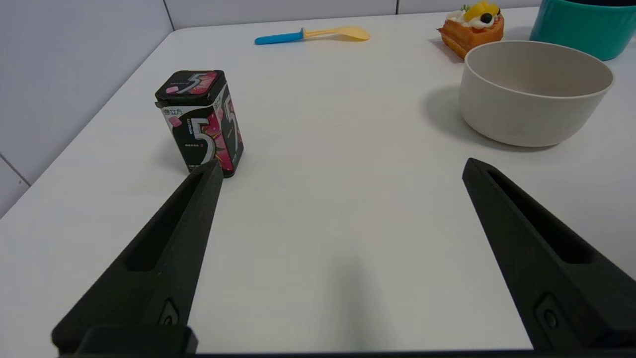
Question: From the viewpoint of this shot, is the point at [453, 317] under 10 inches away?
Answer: yes

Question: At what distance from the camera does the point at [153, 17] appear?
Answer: approx. 20.2 inches

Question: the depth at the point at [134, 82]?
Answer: approx. 16.9 inches

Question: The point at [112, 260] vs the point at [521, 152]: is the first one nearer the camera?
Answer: yes

